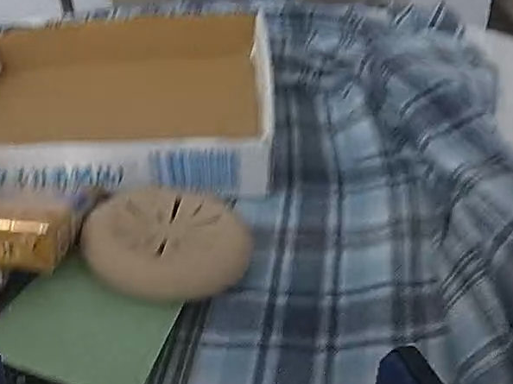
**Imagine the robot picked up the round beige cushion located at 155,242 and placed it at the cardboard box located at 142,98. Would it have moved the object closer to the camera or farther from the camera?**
Farther

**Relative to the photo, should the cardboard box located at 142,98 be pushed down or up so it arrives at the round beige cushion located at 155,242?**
Down

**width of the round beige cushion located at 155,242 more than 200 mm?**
No

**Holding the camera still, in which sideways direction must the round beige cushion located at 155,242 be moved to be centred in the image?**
Right

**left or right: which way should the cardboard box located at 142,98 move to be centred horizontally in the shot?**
Right

